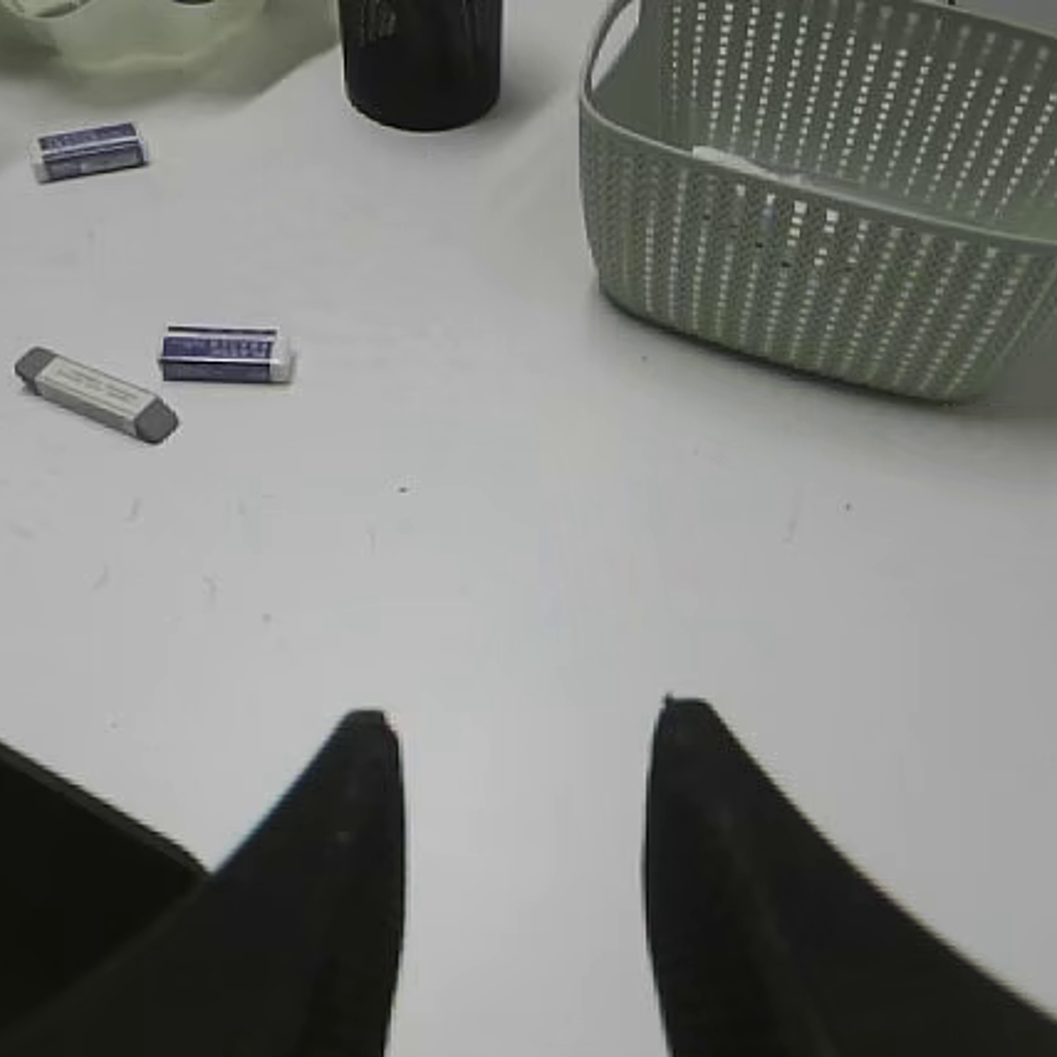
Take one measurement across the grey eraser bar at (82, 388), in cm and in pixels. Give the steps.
Physical size: about 6.7 cm
Edge pixels: (17, 361), (174, 428)
Apparent size = sqrt((174 - 17)^2 + (428 - 361)^2) = 171 px
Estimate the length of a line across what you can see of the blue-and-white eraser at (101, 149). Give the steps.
Physical size: about 4.8 cm
Edge pixels: (32, 161), (142, 143)
Apparent size = sqrt((142 - 32)^2 + (161 - 143)^2) = 111 px
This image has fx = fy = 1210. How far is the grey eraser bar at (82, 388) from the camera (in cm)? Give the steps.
Depth = focal length * physical size / apparent size = 1210 * 6.7 / 171 = 47.4 cm
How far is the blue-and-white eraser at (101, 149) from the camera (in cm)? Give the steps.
Depth = focal length * physical size / apparent size = 1210 * 4.8 / 111 = 52.3 cm
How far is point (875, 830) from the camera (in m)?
0.369
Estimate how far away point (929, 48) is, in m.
0.515
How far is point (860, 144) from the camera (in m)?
0.552
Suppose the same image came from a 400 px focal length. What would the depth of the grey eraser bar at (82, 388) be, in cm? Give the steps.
Depth = focal length * physical size / apparent size = 400 * 6.7 / 171 = 15.7 cm
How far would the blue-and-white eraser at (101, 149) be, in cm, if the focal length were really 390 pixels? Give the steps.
Depth = focal length * physical size / apparent size = 390 * 4.8 / 111 = 16.9 cm
